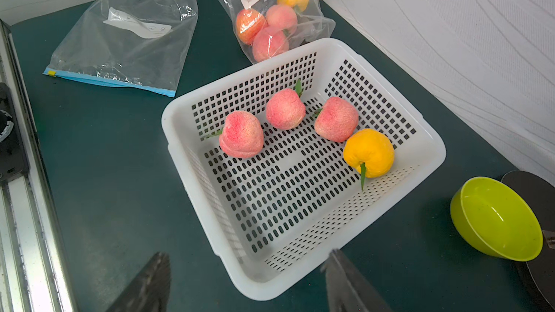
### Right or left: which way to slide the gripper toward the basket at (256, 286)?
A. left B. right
B

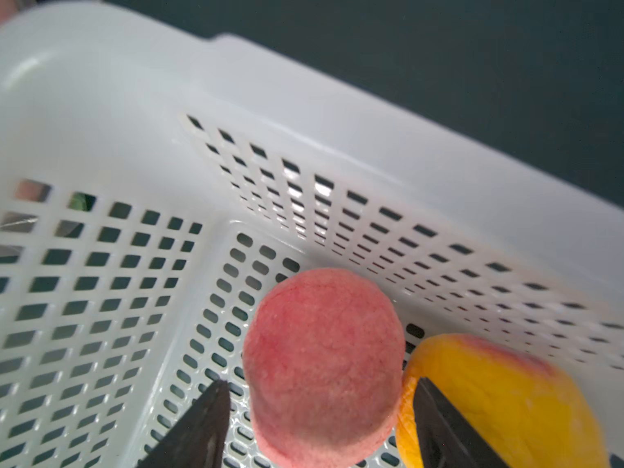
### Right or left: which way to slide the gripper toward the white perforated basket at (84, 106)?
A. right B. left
B

